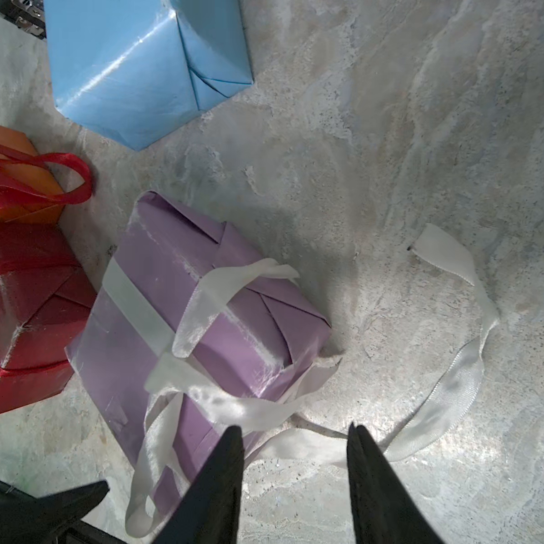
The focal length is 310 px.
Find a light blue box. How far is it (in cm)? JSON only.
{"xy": [148, 60], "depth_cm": 20.7}
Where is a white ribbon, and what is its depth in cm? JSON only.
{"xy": [178, 376], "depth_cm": 16.3}
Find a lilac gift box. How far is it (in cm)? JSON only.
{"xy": [260, 344], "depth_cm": 15.4}
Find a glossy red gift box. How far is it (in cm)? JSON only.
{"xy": [42, 296], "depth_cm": 29.3}
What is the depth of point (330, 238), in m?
0.22
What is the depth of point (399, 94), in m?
0.20
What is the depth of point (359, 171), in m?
0.21
